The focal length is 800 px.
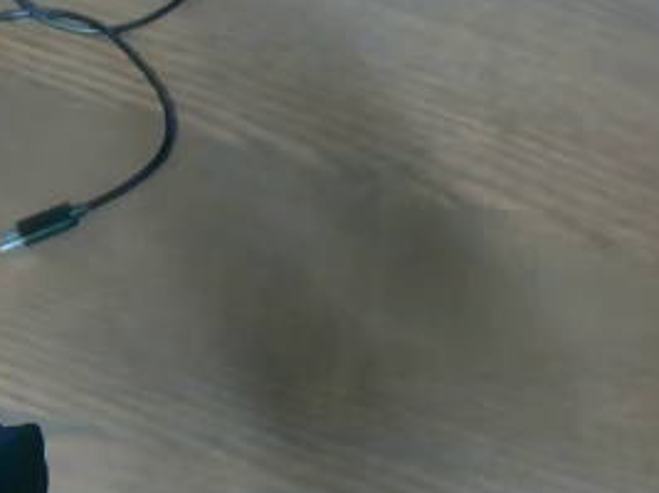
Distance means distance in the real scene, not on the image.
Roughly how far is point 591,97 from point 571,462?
0.820 ft

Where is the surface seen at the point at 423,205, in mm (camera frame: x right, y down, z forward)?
(59, -25, 490)

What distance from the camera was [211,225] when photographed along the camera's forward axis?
0.470m

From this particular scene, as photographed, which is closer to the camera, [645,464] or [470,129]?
[645,464]

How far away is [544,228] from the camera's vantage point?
493 millimetres

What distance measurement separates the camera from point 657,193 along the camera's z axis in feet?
1.683

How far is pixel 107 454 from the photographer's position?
414mm

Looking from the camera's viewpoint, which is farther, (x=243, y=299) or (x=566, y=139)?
(x=566, y=139)

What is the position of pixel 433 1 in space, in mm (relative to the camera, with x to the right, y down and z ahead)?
(75, -176, 558)

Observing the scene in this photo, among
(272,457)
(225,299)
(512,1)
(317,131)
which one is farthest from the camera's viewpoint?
(512,1)

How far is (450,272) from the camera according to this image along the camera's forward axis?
474 millimetres

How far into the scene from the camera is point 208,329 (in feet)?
1.461

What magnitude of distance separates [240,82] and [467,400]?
0.240 metres

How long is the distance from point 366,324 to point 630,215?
19.0 cm

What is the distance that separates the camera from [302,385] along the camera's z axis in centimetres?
43.8

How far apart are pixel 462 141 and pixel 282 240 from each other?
13.6 cm

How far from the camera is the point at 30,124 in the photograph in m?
0.483

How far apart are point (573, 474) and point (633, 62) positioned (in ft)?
0.980

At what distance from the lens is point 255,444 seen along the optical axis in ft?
1.389

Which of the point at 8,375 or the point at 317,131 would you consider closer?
the point at 8,375

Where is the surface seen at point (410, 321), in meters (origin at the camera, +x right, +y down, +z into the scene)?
(0.047, 0.042, 0.458)

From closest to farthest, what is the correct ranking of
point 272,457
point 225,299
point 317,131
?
point 272,457 → point 225,299 → point 317,131

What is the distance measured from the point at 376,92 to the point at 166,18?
0.145 metres
